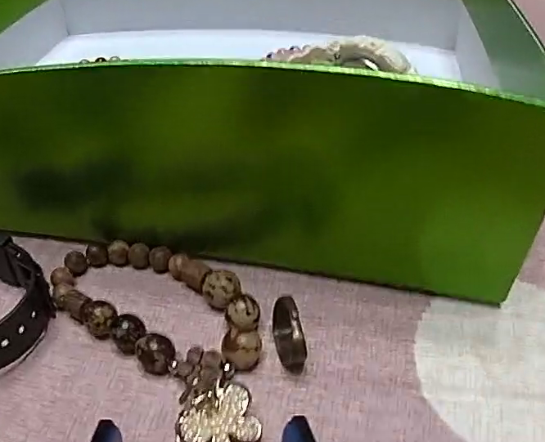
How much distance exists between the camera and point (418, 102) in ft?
0.38

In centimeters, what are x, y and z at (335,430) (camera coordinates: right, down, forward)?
(1.8, 5.5, 12.5)

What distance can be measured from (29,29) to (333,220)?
0.26 metres

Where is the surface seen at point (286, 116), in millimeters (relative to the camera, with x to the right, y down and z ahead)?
(4, -26, 125)

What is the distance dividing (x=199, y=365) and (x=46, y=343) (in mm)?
54

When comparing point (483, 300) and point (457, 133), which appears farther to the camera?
point (483, 300)

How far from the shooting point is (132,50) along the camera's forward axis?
11.98 inches

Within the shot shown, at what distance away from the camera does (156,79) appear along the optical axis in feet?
0.41

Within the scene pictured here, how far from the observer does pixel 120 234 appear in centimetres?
17.1

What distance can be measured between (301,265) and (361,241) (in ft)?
0.08

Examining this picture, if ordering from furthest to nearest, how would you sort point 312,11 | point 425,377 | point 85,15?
1. point 85,15
2. point 312,11
3. point 425,377

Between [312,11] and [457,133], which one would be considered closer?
[457,133]

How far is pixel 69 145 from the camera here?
0.14 meters

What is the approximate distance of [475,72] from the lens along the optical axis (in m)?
0.23

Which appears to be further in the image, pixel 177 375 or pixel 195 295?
pixel 195 295

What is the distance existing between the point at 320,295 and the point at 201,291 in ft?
0.12

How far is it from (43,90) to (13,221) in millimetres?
70

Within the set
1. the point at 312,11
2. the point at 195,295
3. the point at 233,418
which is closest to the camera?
the point at 233,418

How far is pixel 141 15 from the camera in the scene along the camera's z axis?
0.32 meters

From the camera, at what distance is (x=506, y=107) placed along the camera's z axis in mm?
109

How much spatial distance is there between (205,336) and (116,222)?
51 millimetres

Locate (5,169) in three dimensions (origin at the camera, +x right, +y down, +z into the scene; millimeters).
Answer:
(-91, -21, 157)

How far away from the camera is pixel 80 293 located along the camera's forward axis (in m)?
0.15
